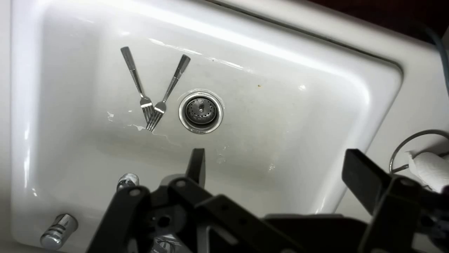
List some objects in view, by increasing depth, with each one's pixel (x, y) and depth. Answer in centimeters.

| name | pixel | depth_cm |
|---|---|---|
| white paper towel roll | [433, 169] | 46.6 |
| white sink | [294, 102] | 59.8 |
| silver fork | [146, 105] | 65.1 |
| silver fork | [160, 108] | 65.7 |
| metal sink strainer | [200, 112] | 65.9 |

